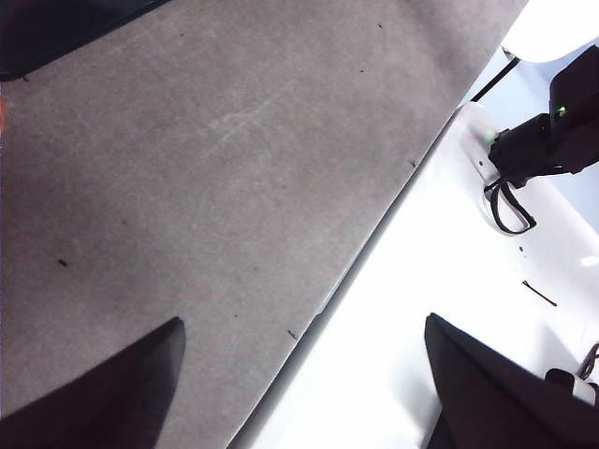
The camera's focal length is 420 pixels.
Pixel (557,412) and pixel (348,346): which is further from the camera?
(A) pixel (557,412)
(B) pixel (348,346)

(B) pixel (348,346)

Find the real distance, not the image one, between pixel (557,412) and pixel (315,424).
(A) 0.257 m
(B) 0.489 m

(A) 0.257 m

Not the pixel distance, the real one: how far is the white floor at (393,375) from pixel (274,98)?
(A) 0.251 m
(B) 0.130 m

(A) 0.251 m

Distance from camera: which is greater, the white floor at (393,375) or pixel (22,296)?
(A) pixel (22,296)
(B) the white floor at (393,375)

(B) the white floor at (393,375)

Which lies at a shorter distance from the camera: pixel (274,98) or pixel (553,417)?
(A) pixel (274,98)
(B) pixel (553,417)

(B) pixel (553,417)

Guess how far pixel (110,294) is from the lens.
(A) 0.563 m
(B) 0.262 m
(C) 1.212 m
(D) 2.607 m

(B) 0.262 m

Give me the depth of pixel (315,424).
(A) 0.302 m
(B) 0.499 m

(A) 0.302 m

